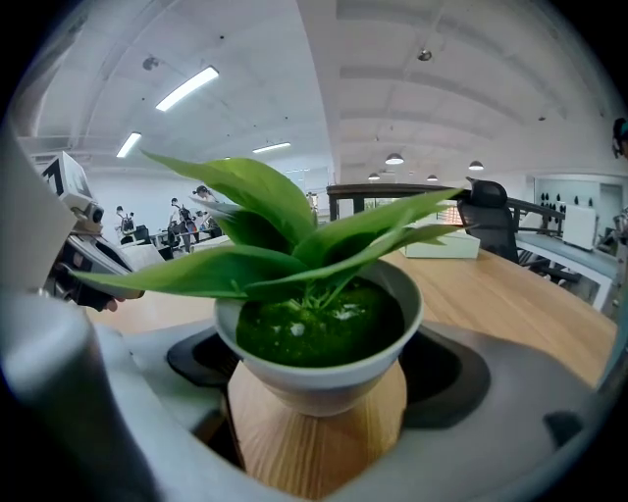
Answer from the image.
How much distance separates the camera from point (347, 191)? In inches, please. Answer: It's about 30.3 inches away.
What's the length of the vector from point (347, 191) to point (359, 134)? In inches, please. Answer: About 184.6 inches, straight-line.
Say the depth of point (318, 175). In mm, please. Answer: It's roughly 5008 millimeters from the lens.
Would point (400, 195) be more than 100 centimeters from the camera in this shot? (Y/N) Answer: N
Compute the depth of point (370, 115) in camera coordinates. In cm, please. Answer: 303.8 centimeters from the camera.
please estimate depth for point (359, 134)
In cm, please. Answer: The camera is 392.9 centimeters from point (359, 134).
